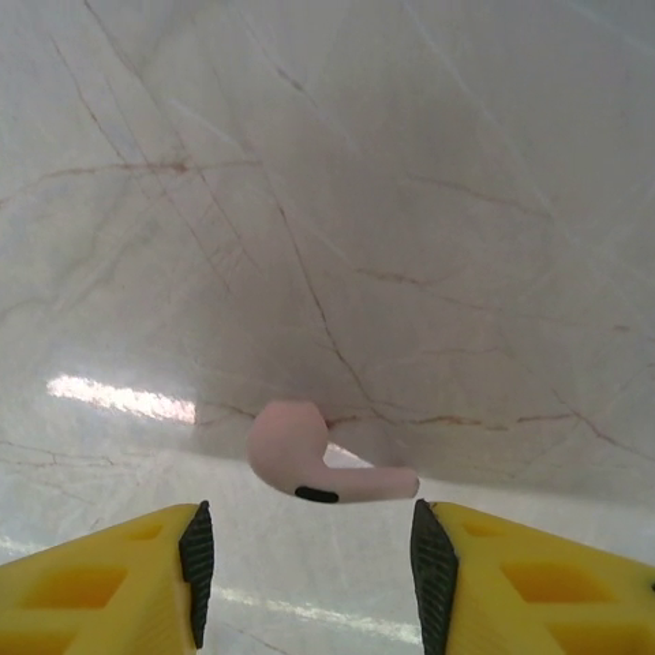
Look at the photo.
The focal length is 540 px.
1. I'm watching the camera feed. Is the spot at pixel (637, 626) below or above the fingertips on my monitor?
The spot at pixel (637, 626) appears below the fingertips in the frame.
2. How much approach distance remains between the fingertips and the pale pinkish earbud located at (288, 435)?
1.0 cm or so.
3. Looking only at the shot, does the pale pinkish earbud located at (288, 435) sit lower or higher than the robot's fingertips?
The pale pinkish earbud located at (288, 435) is higher in the shot.
